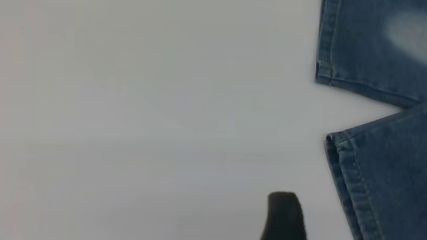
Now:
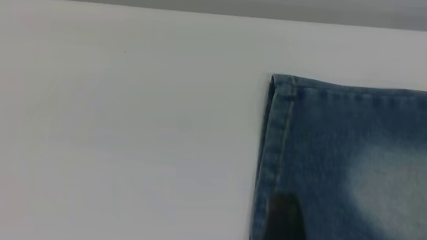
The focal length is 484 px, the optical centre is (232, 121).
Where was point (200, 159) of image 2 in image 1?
[279, 19]
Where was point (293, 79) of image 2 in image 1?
out of view
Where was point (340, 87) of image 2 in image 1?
out of view
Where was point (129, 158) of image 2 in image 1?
[230, 18]
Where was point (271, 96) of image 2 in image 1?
out of view
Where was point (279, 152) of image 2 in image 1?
[334, 14]
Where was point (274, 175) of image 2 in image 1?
[332, 28]
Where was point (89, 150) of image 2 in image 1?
[204, 13]
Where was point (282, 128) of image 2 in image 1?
[336, 1]
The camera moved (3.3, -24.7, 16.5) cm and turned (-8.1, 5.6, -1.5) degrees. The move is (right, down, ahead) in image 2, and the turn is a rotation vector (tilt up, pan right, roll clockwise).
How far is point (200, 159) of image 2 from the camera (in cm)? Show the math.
In image 1: (279, 19)
Lens distortion: small
With the camera's turn undone = (279, 19) rotated by (8.1, -5.6, 1.5) degrees = (236, -54)
Disparity in y = -54 - 159 = -213 px
Pixels from centre = -54 - 121 = -175 px
Depth = (focal length * move down - pixels from centre * move ahead) / disparity = (484 * (-24.7) - (-175) * 16.5) / (-213) = (-11954.8 - (-2887.5)) / (-213) = -9067.3 / (-213) = 42.6 cm
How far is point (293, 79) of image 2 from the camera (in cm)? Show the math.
In image 1: out of view, so can't triangulate
Estimated depth ~ 46.9 cm
